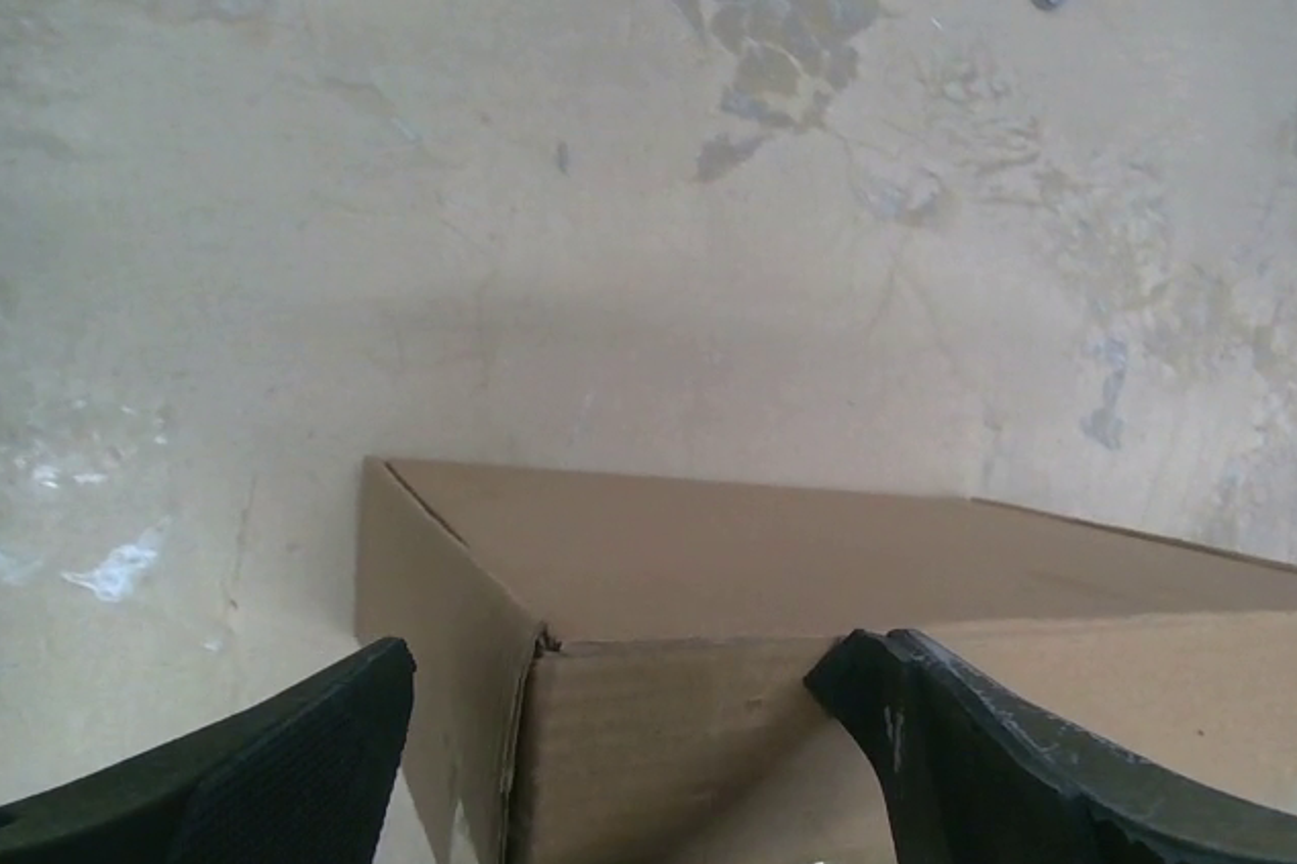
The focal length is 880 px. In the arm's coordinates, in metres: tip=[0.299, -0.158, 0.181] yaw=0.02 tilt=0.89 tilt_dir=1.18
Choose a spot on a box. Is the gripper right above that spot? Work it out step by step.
Box: pixel (621, 607)
Spot straight below the gripper: (650, 642)
Offset right in the picture ≈ -0.005 m
Offset up in the picture ≈ 0.006 m
Picture right, in the arm's axes = (cos(yaw), sin(yaw)) = (cos(0.02), sin(0.02)) = (1.000, 0.020)
Picture up, in the arm's axes = (-sin(yaw), cos(yaw)) = (-0.020, 1.000)
Move = offset right × picture right + offset up × picture up = -0.005 × (1.000, 0.020) + 0.006 × (-0.020, 1.000) = (-0.005, 0.006) m
Goal = tip + move = (0.299, -0.158) + (-0.005, 0.006) = (0.294, -0.152) m
Length of the move = √((-0.005)² + 0.006²) = 0.008 m
Lined up (within 0.02 m)? 0.008 < 0.02, so yes
